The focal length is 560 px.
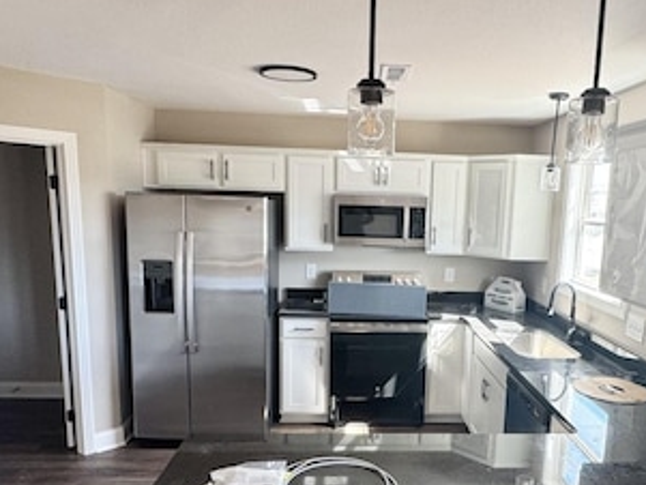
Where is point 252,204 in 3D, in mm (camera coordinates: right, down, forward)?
(-424, -216, 3715)

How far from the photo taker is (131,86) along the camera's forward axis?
12.1ft

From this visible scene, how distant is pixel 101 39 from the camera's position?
8.58 ft

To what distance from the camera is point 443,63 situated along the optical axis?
8.65 feet

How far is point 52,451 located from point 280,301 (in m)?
1.85

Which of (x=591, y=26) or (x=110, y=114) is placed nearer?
(x=591, y=26)

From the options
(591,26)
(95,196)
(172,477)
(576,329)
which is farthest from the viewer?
(95,196)

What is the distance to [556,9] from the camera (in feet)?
6.12

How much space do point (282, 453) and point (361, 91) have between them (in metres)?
1.13

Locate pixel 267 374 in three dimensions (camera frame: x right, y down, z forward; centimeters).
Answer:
(-36, 92, 380)

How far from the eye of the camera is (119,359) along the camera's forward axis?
3890 millimetres

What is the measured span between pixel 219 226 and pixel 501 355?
1957mm

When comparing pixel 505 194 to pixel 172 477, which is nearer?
pixel 172 477

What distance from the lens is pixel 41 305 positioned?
491 centimetres

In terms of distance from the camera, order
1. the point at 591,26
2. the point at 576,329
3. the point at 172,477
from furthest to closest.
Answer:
1. the point at 576,329
2. the point at 591,26
3. the point at 172,477

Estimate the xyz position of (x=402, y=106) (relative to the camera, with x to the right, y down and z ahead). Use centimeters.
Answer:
(57, -90, 387)

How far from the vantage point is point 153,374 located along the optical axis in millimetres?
3841

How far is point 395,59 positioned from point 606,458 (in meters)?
1.89

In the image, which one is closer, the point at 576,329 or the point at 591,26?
the point at 591,26

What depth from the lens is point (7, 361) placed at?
4943mm

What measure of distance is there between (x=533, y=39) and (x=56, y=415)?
4269 mm

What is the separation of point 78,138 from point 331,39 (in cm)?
192

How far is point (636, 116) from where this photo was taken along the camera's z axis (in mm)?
2788
